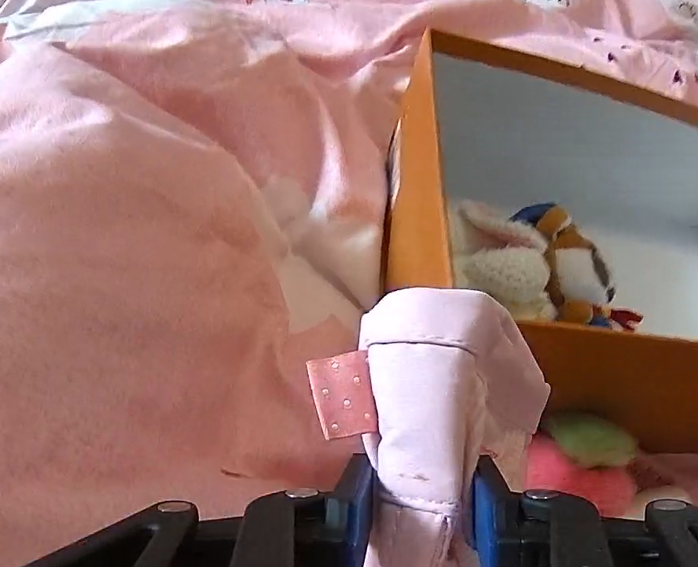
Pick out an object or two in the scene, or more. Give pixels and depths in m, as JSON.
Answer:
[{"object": "soft pink pouch", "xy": [430, 410], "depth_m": 0.130}, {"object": "orange box", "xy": [696, 386], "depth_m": 0.239}]

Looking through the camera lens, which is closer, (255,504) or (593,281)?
(255,504)

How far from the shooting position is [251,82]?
1.128ft

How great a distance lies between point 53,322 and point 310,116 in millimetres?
236

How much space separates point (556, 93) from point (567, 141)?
4.3 cm

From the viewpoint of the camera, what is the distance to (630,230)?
1.393ft

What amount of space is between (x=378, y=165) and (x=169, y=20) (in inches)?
6.71

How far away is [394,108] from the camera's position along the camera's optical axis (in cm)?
41.7

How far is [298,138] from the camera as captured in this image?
14.02 inches

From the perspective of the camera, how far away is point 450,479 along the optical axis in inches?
4.85

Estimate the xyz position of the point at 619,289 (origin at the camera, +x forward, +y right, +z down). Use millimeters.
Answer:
(382, 189, 2)

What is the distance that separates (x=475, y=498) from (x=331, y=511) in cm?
3.5

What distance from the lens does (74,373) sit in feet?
0.543

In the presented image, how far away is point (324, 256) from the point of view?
0.343 metres

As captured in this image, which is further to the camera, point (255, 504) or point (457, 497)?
point (457, 497)

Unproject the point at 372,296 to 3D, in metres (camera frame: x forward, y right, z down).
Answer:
(0.334, 0.013, 0.007)

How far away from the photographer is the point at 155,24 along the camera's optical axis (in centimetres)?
34.1

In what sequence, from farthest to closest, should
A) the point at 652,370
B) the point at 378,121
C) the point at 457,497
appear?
1. the point at 378,121
2. the point at 652,370
3. the point at 457,497
